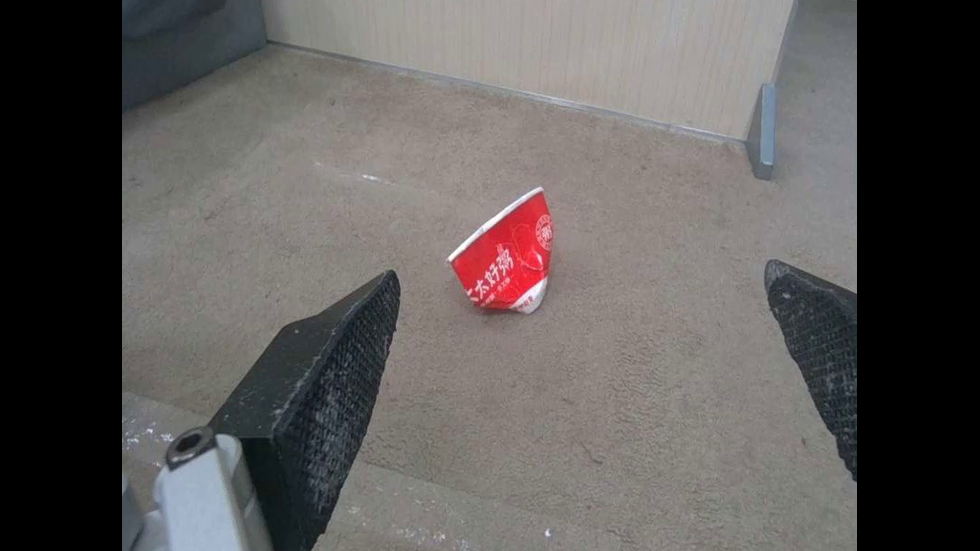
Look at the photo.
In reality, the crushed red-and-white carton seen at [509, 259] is 0.13 m wide.
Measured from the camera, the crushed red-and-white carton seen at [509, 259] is 0.58 m away.
